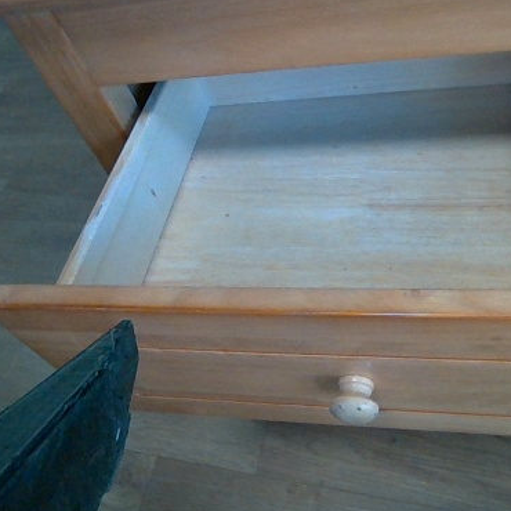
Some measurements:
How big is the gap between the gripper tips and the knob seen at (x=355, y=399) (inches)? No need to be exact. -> 7 inches
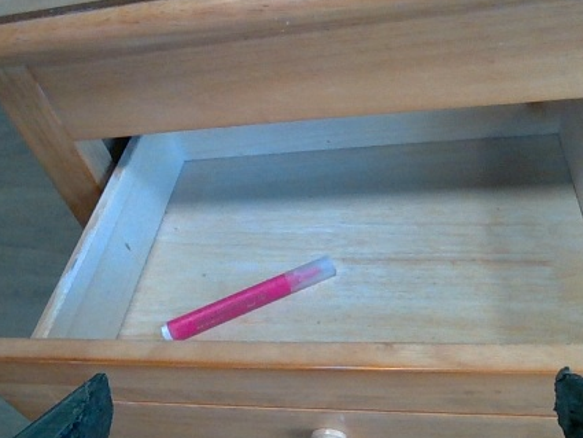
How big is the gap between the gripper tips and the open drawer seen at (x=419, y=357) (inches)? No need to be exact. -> 5 inches
